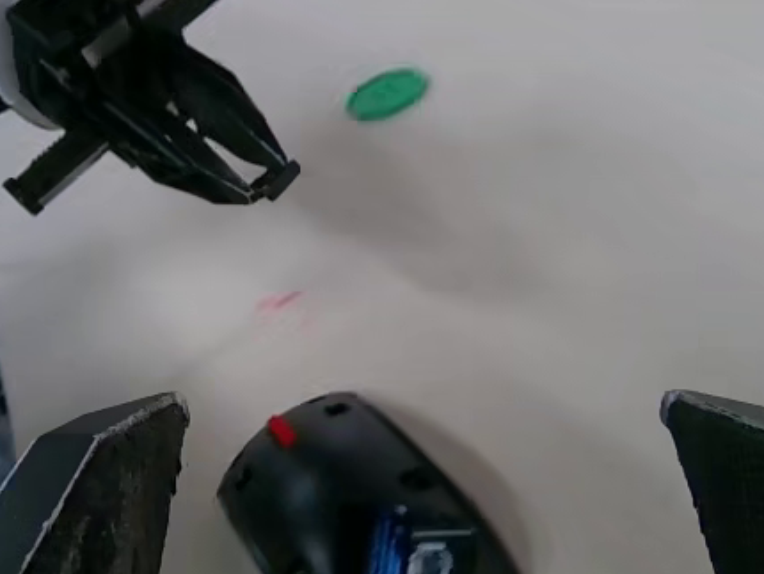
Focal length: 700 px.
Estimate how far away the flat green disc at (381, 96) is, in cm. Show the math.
Physical size ≈ 5.0 cm
Edge pixels: (349, 113), (425, 75)
Size in the image = √((425 - 349)² + (113 - 75)²) = 85 px
Depth = focal length × physical size / size in the image = 700 × 5.0 / 85 = 41.2 cm
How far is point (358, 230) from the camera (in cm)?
32.7
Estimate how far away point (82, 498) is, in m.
0.067
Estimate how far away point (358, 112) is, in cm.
40.1
